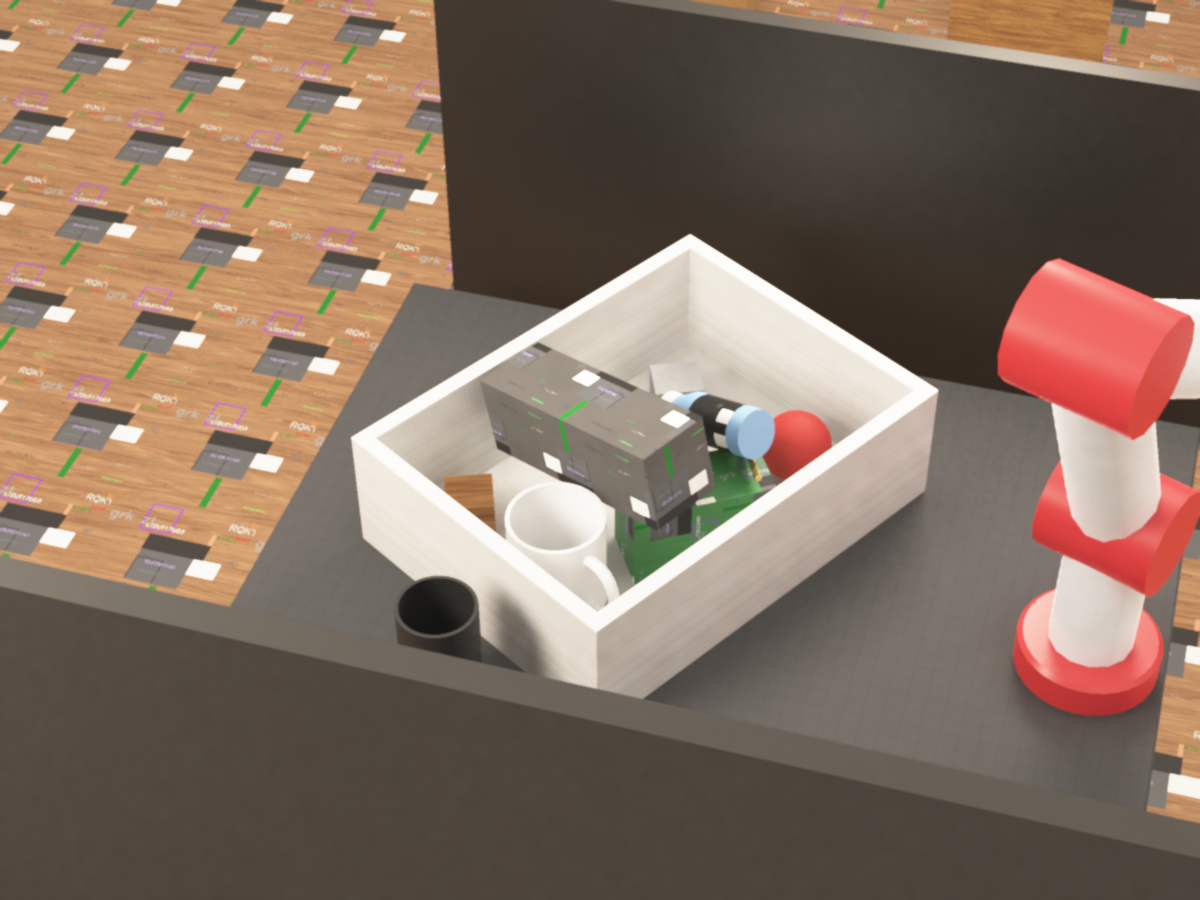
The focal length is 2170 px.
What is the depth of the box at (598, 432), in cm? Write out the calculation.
Real size ≈ 22.2 cm
Endpoints: (487, 375), (711, 490)
Apparent size = √((711 − 487)² + (490 − 375)²) = 252 px
Depth = focal length × real size ÷ apparent size = 2170 × 22.2 ÷ 252 = 191.2 cm
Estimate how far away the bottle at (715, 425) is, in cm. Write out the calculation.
Real size ≈ 4.2 cm
Endpoints: (709, 446), (723, 398)
Apparent size = √((723 − 709)² + (446 − 398)²) = 50 px
Depth = focal length × real size ÷ apparent size = 2170 × 4.2 ÷ 50 = 182.3 cm
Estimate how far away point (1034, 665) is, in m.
1.747
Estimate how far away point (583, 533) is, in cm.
184.0
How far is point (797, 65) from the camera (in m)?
2.015
